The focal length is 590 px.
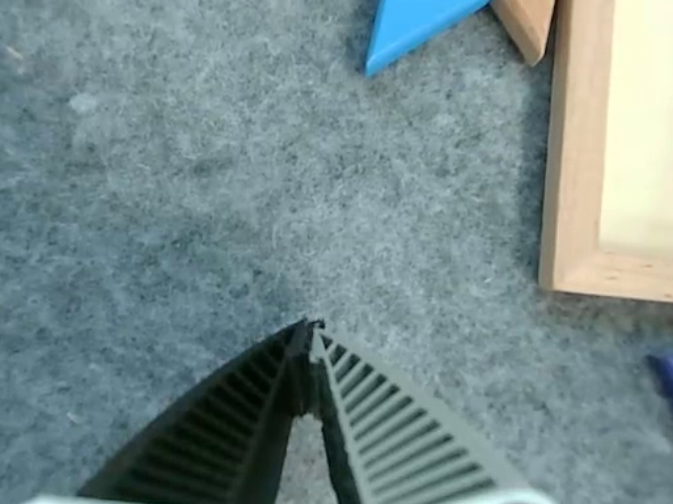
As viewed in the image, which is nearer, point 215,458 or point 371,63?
point 215,458

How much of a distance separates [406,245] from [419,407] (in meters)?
0.049

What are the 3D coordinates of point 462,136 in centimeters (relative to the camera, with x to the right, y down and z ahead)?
(2.9, -2.7, 13.8)

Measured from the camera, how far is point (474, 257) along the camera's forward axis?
0.137 m

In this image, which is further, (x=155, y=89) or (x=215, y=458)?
(x=155, y=89)

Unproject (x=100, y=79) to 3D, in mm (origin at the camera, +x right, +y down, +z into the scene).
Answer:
(-54, -39, 135)

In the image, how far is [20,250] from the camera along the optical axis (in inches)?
5.21

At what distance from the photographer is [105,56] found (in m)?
0.135

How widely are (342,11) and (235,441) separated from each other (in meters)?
0.098

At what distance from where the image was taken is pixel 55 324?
0.434 ft

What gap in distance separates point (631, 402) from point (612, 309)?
2.1 cm

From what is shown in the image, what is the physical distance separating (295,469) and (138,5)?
111 millimetres

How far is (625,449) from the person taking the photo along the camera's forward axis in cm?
13.5

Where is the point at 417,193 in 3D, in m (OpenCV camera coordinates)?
(0.019, -0.014, 0.137)

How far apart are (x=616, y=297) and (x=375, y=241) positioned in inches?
2.24

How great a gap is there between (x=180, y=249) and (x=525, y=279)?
0.260 ft

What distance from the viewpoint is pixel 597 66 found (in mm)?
132

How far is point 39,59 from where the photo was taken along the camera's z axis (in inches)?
5.28

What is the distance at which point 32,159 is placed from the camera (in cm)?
13.3

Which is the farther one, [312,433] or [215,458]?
[312,433]

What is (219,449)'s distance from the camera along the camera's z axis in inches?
3.56
